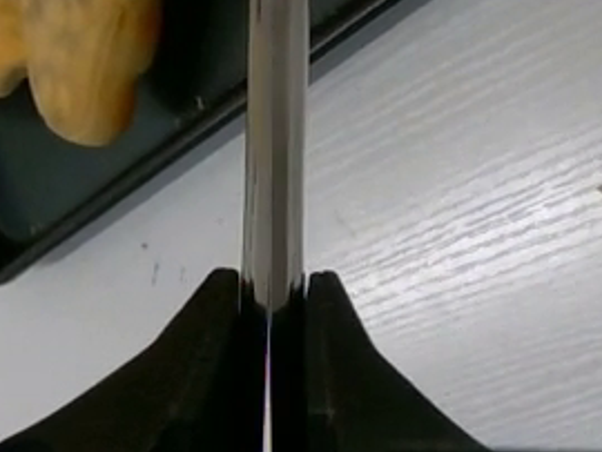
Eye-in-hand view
1. The point at 141,154 or the point at 484,170: which one is farther away from the camera?
Of the point at 141,154 and the point at 484,170, the more distant from the viewpoint is the point at 141,154.
2. The point at 105,312 or the point at 460,156: which one is farther away from the camera?
Of the point at 105,312 and the point at 460,156, the more distant from the viewpoint is the point at 105,312.
3. The point at 402,45 or the point at 215,312: which one is farther away from the camera?
Of the point at 402,45 and the point at 215,312, the more distant from the viewpoint is the point at 402,45.
4. camera to the point at 569,439 distance pls
[m] A rough figure will do.
The estimated depth of the point at 569,439 from the camera is 0.27 m.
5. Using depth, how far is the point at 215,312 from the point at 460,156, in m? A rough figure will do.
Taking depth into account, the point at 215,312 and the point at 460,156 are 0.16 m apart.
